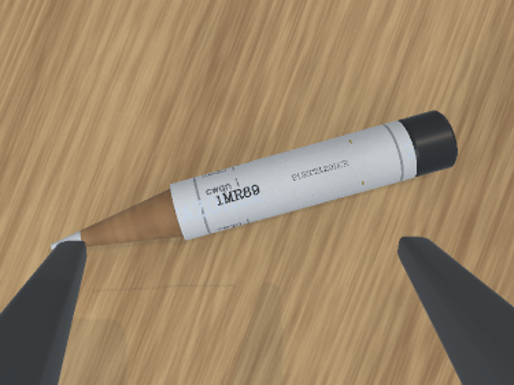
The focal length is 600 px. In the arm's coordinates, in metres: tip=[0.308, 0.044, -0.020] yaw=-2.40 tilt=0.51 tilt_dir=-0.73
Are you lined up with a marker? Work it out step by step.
Marker: pixel (284, 182)
Spot straight below the gripper: (235, 231)
Offset right in the picture ≈ 0.014 m
Offset up in the picture ≈ 0.014 m
Picture right, in the arm's axes = (cos(yaw), sin(yaw)) = (cos(-2.40), sin(-2.40)) = (-0.737, -0.675)
Picture up, in the arm's axes = (-sin(yaw), cos(yaw)) = (0.675, -0.737)
Move = offset right × picture right + offset up × picture up = 0.014 × (-0.737, -0.675) + 0.014 × (0.675, -0.737) = (-0.001, -0.020) m
Goal = tip + move = (0.308, 0.044) + (-0.001, -0.020) = (0.307, 0.024) m
Length of the move = √((-0.001)² + (-0.020)²) = 0.02002 m
Lined up (within 0.02 m)? 0.02002 ≥ 0.02, so no
